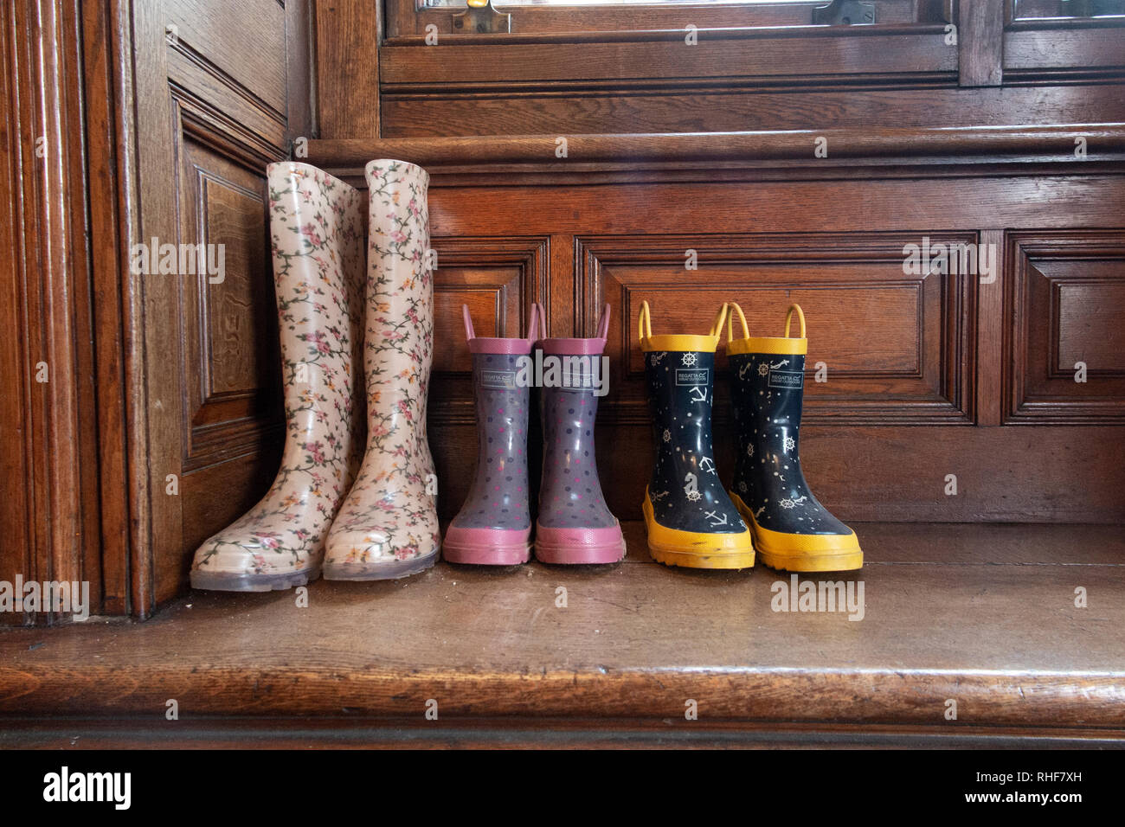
The recessed wood panel at pixel (x=837, y=298) is at a depth of 830 millimetres.
The real-world length of the recessed wood panel at pixel (x=837, y=298) comes to approximately 405 millimetres.
Tip to tip, the pink floral print boot at pixel (x=306, y=387) measures about 373 millimetres.
